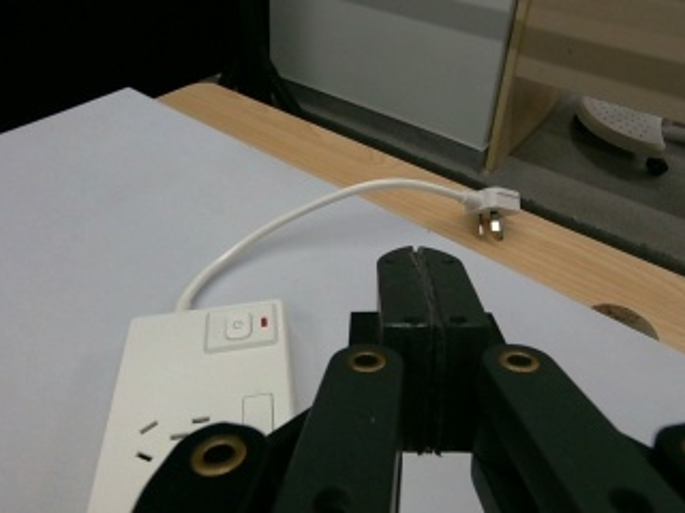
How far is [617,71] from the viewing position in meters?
1.12

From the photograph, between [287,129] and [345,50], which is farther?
[345,50]

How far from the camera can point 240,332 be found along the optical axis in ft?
0.83

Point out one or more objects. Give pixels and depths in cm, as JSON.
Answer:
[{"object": "plug", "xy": [491, 201], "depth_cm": 35.2}]

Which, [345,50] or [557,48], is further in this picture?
[345,50]

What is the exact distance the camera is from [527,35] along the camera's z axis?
120.6 centimetres

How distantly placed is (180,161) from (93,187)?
0.242 feet

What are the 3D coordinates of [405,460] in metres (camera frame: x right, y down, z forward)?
(0.031, 0.100, 0.226)

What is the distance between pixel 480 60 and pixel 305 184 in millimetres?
1112

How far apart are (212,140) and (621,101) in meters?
1.14

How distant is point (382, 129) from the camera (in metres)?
1.66

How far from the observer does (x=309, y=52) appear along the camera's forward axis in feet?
5.46

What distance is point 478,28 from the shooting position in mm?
1250

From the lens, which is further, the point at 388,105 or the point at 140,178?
the point at 388,105

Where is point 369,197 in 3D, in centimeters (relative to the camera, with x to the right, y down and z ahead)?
(2.4, -5.2, 41.3)

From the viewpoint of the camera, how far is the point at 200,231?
35.7 centimetres

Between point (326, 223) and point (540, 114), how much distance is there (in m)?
1.56

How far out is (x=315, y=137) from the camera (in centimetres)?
49.4
